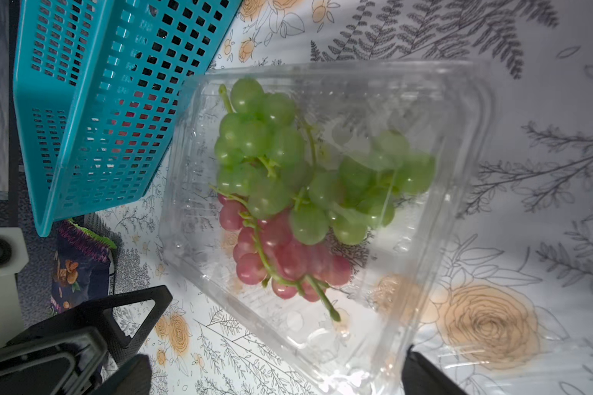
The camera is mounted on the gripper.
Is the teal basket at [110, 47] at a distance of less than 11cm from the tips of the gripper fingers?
no
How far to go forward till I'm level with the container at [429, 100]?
9.5cm
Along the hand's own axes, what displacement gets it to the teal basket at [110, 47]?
12.0cm left, 11.0cm up and 15.6cm forward
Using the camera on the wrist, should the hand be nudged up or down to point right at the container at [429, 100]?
up
